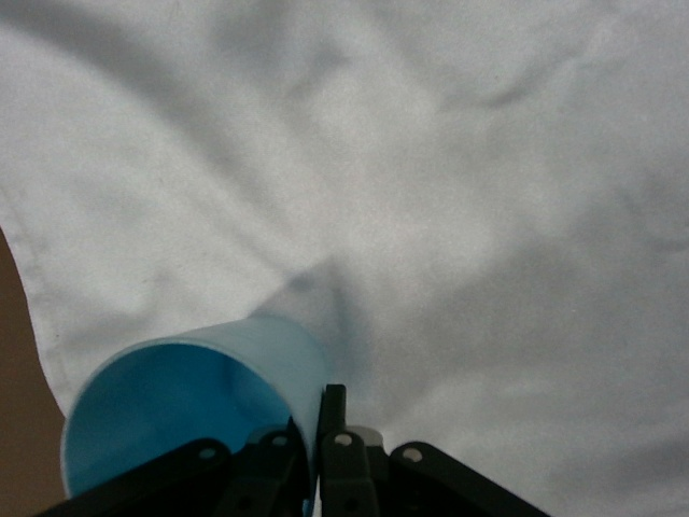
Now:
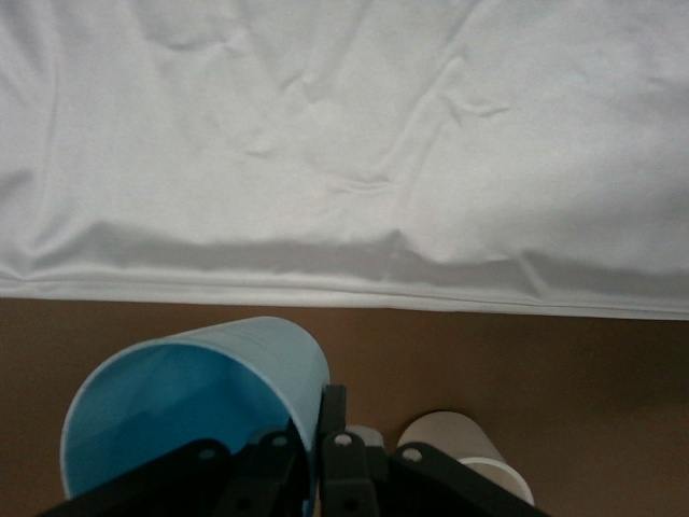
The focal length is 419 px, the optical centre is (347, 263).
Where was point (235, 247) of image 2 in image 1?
out of view
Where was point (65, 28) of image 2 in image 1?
[304, 151]
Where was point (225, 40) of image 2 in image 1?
[579, 52]
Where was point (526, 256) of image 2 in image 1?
out of view
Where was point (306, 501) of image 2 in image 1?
on the gripper
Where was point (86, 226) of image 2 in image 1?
hidden
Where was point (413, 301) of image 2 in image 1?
out of view
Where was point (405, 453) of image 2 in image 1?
on the gripper
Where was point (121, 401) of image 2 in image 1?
moved
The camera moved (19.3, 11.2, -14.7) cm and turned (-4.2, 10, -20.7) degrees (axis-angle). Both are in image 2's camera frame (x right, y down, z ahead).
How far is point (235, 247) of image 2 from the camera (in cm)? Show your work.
In image 1: out of view, so can't triangulate
Estimated depth ≈ 34.9 cm
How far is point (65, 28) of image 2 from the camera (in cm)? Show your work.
In image 1: (304, 151)
Lens distortion: small
Corrected for the turn = (304, 151) rotated by (4.2, -10, 20.7) degrees = (279, 93)
Disparity in x = 279 − 65 = 214 px
Pixels from centre = 279 − 347 = -68 px
Depth = (focal length × move right − pixels from centre × move ahead) ÷ disparity = (419 × 19.3 − (-68) × (-14.7)) ÷ 214 = (8086.7 − 999.6) ÷ 214 = 7087.1 ÷ 214 = 33.1 cm
